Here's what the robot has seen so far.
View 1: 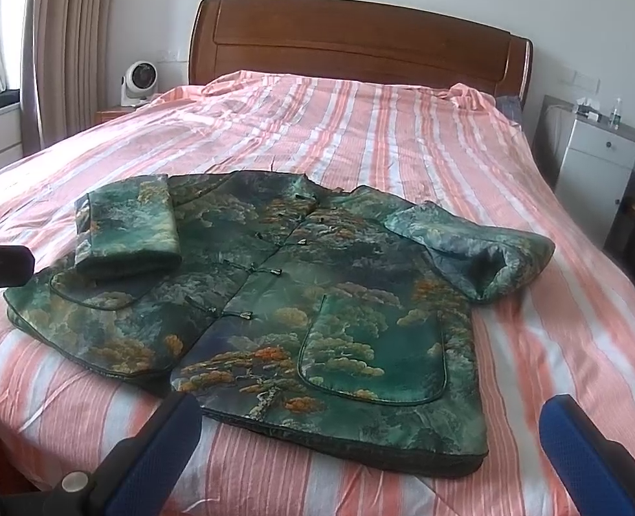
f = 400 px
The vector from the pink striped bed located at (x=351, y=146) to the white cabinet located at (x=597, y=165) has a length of 4 ft.
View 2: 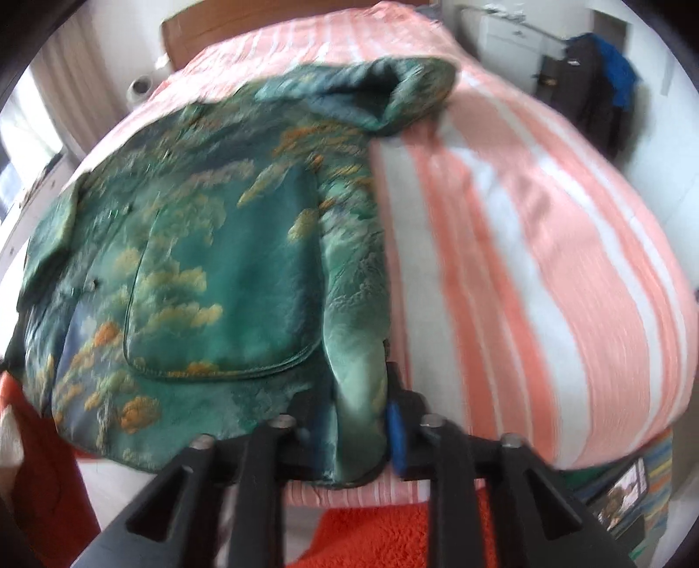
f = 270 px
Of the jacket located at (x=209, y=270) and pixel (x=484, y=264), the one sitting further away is pixel (x=484, y=264).
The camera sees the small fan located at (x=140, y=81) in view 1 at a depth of 7 ft.
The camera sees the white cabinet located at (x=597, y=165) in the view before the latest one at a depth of 5 ft.
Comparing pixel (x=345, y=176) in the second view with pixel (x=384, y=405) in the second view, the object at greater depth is pixel (x=345, y=176) in the second view.
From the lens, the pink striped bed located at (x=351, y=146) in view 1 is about 4 ft away.
